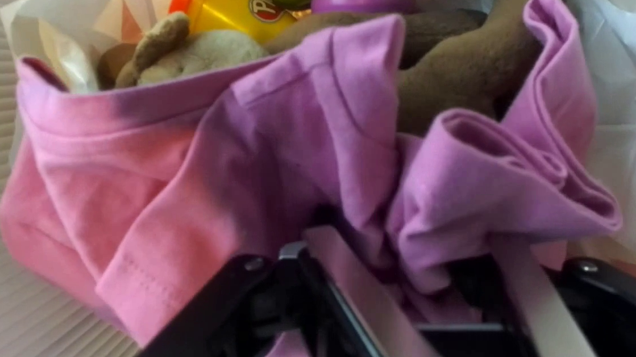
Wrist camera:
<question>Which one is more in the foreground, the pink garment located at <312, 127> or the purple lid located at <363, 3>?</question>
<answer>pink garment</answer>
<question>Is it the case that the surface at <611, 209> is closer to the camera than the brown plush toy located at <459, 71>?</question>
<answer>yes</answer>
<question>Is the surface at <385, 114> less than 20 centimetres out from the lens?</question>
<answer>yes</answer>
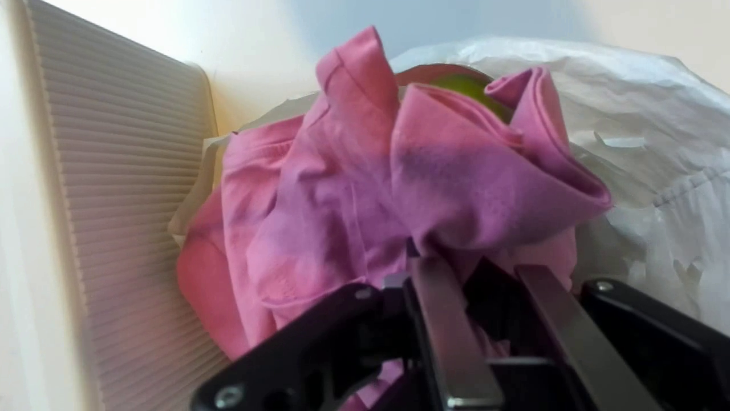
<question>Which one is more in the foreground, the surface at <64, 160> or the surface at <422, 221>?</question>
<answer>surface at <422, 221></answer>
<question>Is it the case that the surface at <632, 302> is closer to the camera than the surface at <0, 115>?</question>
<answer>yes</answer>
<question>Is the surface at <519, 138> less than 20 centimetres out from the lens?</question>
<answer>yes</answer>
